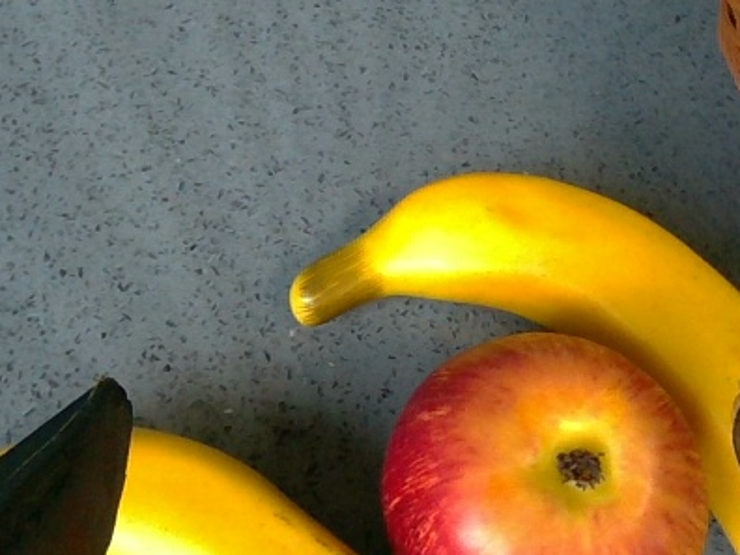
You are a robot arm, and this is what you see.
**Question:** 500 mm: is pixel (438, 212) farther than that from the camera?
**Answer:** no

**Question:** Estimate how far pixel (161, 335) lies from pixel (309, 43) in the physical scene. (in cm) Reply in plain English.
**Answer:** The 3D distance between pixel (309, 43) and pixel (161, 335) comes to 12.8 cm.

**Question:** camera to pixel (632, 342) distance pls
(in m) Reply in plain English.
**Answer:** The depth of pixel (632, 342) is 0.203 m.

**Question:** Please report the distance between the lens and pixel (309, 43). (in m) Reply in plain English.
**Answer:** Measured from the camera, pixel (309, 43) is 0.285 m away.

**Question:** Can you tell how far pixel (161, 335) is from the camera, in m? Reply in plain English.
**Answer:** The camera is separated from pixel (161, 335) by 0.233 m.

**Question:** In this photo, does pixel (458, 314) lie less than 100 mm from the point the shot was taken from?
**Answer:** no

